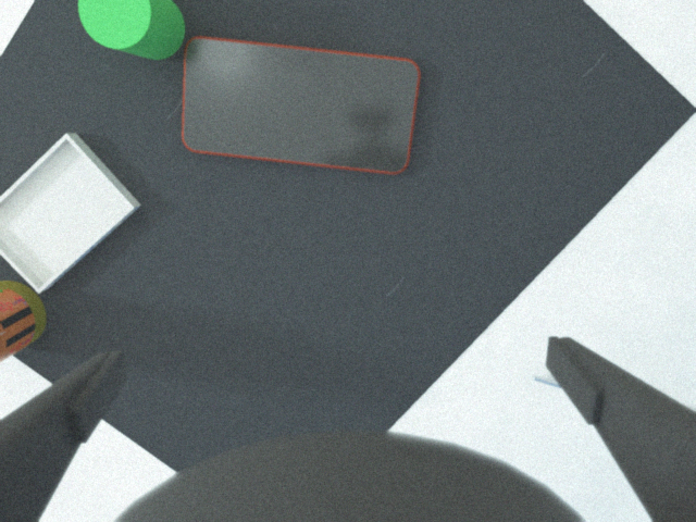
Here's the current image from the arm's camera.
Which is farther from the spot the photo was taken from, the cylinder at (135, 25) or the tray at (60, 212)?
The tray.

What distance is the phone at (299, 104) from the camera at? Roughly is fine. Don't use digits.
Thirty-eight centimetres.

Find the distance between pixel (13, 296) and the camera. Roughly is fine. Don't use digits.
Forty-one centimetres.

Estimate the distance from the camera to pixel (669, 103). Roughly is fine. Don't use digits.
Thirty-eight centimetres.

So how far away from us is pixel (457, 297) in this picture? Roughly is fine. Don't use digits.
Forty-one centimetres.

So is pixel (616, 360) further from the camera than 30 centimetres, would you say? (yes/no)
Yes.

